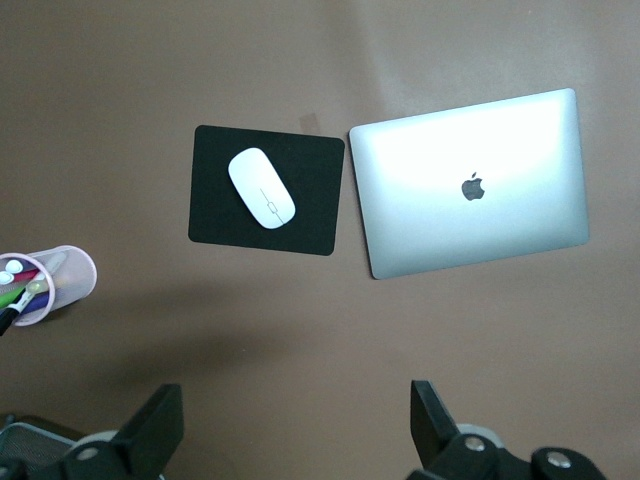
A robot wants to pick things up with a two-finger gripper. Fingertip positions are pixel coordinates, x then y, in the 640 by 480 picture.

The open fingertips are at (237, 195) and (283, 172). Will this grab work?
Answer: Yes

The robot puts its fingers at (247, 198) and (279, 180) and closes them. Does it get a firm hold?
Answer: No

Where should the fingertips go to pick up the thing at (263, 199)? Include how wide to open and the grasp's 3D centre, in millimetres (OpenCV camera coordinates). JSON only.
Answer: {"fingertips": [[239, 203], [287, 175]], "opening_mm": 77, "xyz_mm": [-81, -74, 529]}

